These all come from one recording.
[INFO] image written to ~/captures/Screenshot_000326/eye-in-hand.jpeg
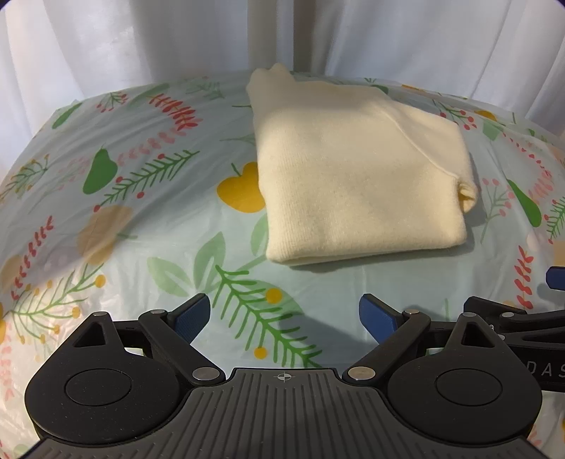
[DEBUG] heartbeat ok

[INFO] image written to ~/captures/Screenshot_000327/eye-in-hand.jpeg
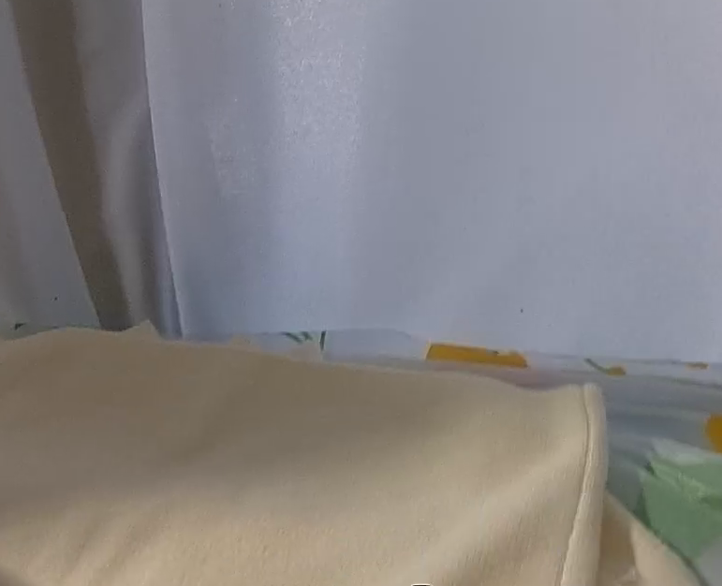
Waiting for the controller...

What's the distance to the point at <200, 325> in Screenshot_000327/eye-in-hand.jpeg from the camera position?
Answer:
0.425 m
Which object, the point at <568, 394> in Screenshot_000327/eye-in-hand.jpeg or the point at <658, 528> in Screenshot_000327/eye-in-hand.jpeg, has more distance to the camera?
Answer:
The point at <568, 394> in Screenshot_000327/eye-in-hand.jpeg
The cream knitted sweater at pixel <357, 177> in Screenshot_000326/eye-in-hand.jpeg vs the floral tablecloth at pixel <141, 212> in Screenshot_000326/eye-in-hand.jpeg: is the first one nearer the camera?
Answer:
Yes
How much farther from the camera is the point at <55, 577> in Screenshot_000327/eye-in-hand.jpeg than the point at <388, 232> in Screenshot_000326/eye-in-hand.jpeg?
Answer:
0.033 m
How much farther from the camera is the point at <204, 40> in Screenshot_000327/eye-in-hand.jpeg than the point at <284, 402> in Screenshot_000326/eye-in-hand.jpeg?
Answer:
0.285 m
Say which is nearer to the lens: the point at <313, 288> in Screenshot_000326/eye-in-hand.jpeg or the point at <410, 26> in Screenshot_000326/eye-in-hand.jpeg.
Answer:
The point at <313, 288> in Screenshot_000326/eye-in-hand.jpeg
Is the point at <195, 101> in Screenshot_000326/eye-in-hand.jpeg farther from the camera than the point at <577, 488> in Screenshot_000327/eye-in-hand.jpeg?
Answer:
Yes
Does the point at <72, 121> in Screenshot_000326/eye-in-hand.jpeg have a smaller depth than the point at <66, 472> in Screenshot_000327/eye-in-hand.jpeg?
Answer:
No
